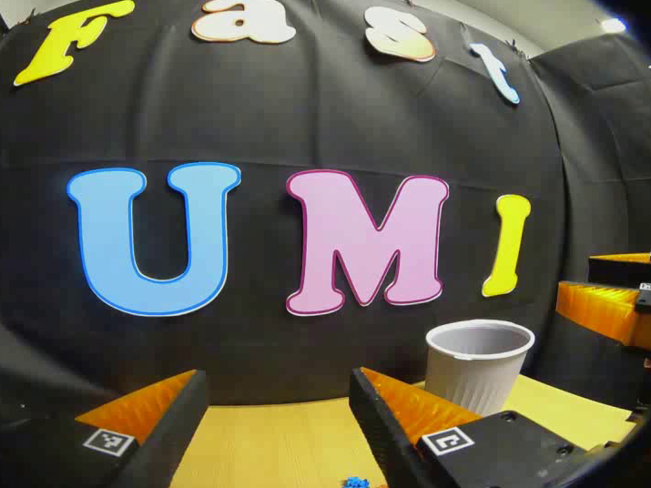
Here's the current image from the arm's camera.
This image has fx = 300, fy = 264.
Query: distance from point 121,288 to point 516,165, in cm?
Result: 94.0
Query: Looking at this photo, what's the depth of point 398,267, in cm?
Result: 55.5
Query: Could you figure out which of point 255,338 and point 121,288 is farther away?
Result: point 255,338
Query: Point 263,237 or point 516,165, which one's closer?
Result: point 263,237
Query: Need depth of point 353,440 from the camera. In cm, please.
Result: 50.6
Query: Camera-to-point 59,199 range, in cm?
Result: 37.6
